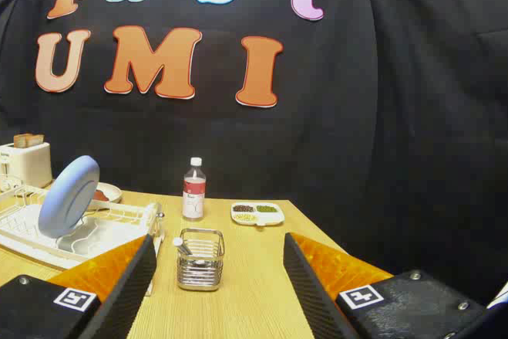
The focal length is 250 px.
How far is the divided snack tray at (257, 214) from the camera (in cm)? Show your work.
Actual size ≈ 14.7 cm
Opposite edges: (231, 213), (283, 213)
Size in the image = 283 − 231 = 52 px
Distance from the camera = focal length × actual size ÷ size in the image = 250 × 14.7 ÷ 52 = 70.7 cm
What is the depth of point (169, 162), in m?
0.906
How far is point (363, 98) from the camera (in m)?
0.863
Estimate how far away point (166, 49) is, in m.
0.876
